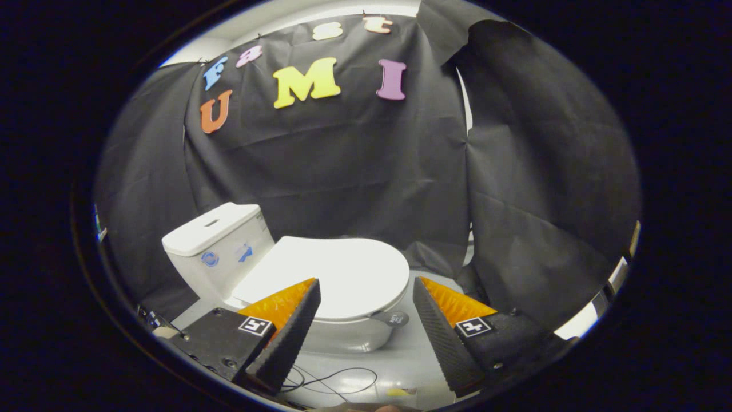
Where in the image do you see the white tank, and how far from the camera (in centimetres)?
(220, 243), 35.8 cm
